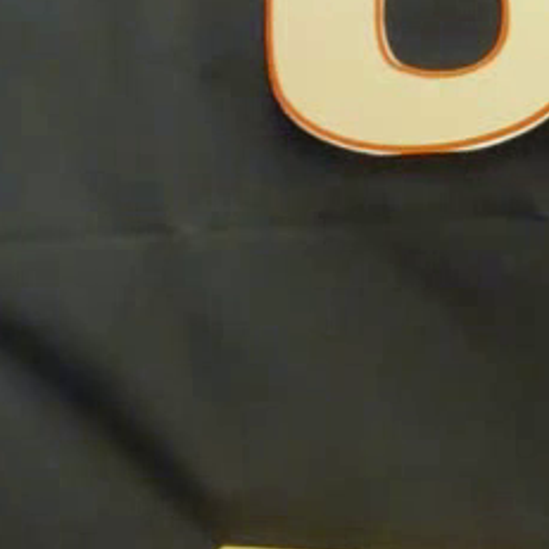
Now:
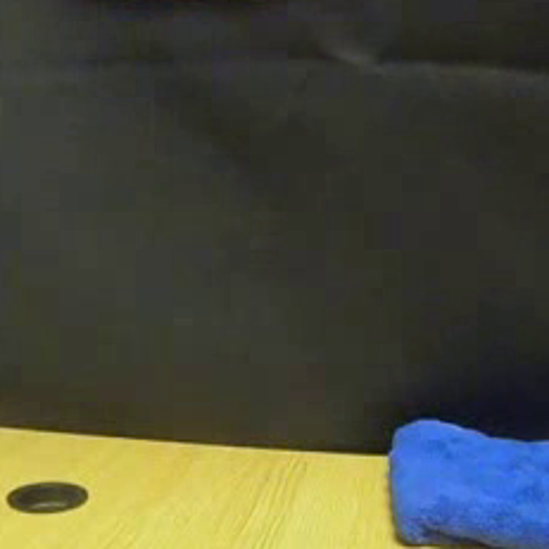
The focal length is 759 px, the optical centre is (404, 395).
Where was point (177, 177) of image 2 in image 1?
[413, 323]
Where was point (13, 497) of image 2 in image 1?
out of view
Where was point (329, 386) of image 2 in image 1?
out of view
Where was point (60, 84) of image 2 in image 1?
[295, 239]
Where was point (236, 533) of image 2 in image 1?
out of view
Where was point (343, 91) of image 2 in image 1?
out of view
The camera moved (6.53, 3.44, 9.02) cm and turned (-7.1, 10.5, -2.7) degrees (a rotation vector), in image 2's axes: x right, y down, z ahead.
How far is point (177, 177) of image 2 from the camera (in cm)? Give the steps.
Same point in image 1: (413, 323)
Lens distortion: too large to triangulate
Estimated depth ≈ 52.0 cm
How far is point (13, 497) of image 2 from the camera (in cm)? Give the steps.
Same point in image 1: out of view, so can't triangulate
Estimated depth ≈ 47.7 cm
